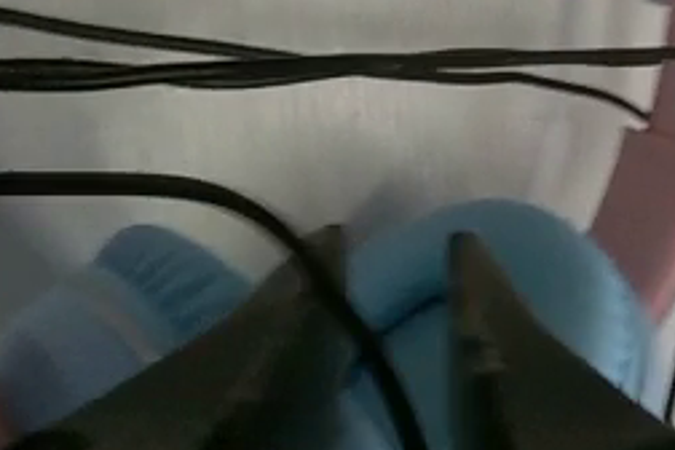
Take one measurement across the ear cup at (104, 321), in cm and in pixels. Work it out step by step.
Actual span ≈ 3.5 cm
Edge pixels: (3, 392), (208, 249)
Span in pixels = √((208 − 3)² + (392 − 249)²) = 250 px
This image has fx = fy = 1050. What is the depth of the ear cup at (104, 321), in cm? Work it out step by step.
Distance from the camera = focal length × actual span ÷ span in pixels = 1050 × 3.5 ÷ 250 = 14.7 cm
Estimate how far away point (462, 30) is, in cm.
24.4
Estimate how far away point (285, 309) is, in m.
0.110
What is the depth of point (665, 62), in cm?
22.9
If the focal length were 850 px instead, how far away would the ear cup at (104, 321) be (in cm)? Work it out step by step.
Distance from the camera = focal length × actual span ÷ span in pixels = 850 × 3.5 ÷ 250 = 11.9 cm
